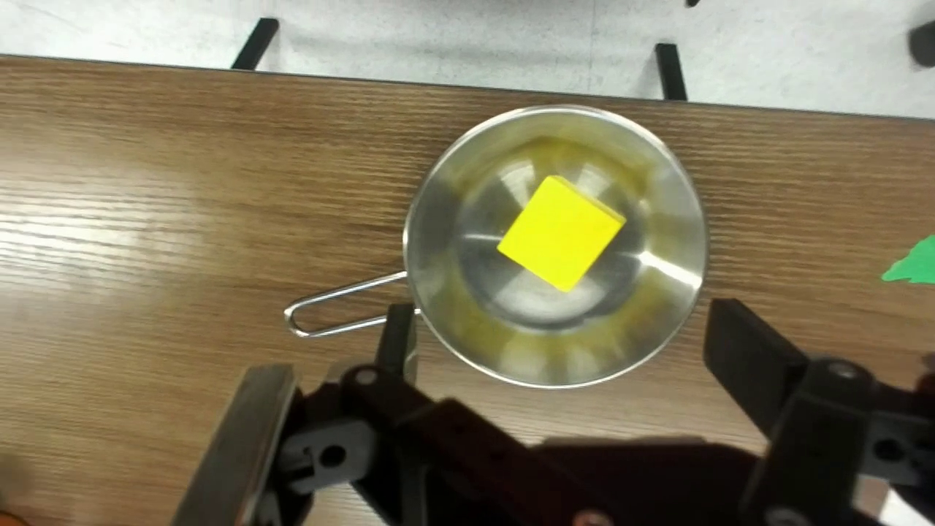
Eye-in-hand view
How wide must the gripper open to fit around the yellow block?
0.041 m
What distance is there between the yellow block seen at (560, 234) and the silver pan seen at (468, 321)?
0.069 m
